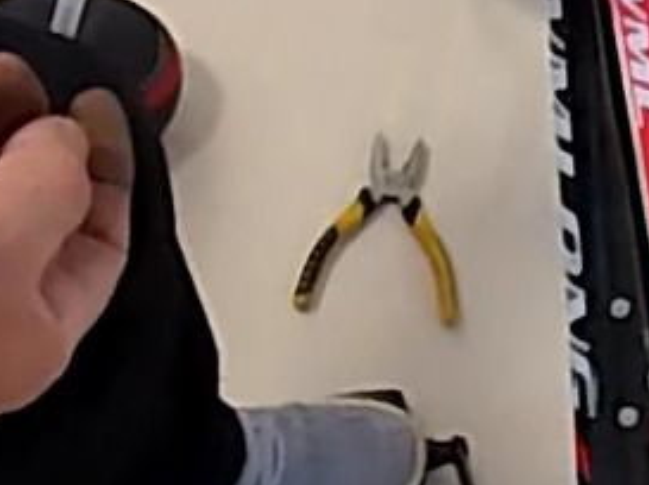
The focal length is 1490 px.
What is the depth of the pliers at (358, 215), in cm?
111.4
